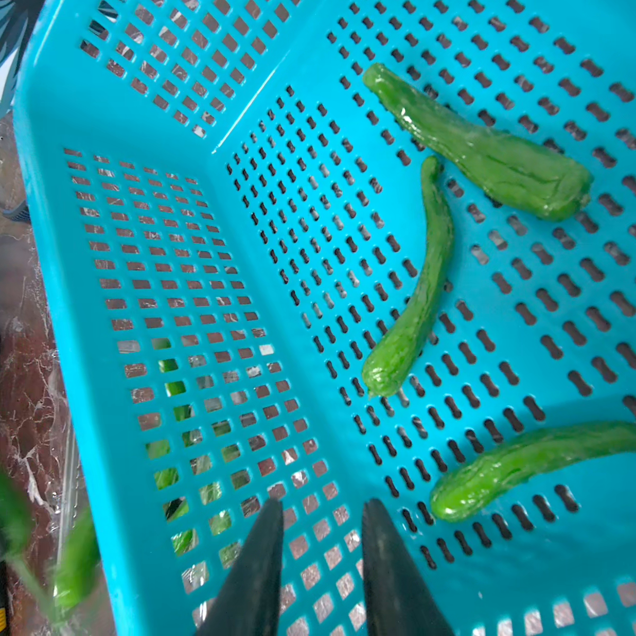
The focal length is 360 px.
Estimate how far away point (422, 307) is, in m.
0.155
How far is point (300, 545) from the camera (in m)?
0.155
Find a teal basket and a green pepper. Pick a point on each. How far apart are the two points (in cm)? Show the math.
Teal basket: pixel (220, 166), depth ~ 25.2 cm
Green pepper: pixel (520, 173), depth ~ 14.0 cm
Offset in the image plane ~ 15.5 cm
Depth offset = 25.2 - 14.0 = 11.2 cm
Straight-line distance = sqrt(offset in the image plane**2 + depth offset**2) = sqrt(15.5**2 + 11.2**2) = 19.1 cm
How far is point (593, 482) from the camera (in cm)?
13.2
